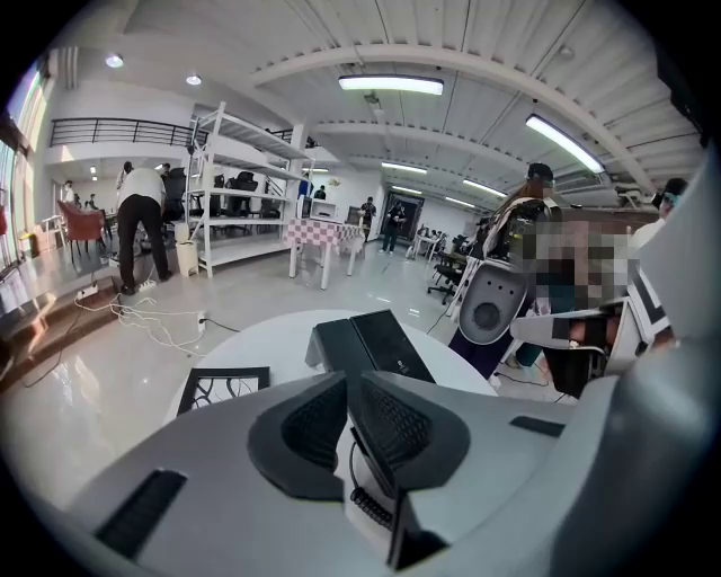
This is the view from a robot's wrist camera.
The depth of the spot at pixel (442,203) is 4.6 meters.
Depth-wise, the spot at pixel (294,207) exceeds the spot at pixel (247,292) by 1.6 meters.
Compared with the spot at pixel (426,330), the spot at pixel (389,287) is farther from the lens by 0.9 meters.
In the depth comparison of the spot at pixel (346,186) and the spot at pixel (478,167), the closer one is the spot at pixel (478,167).
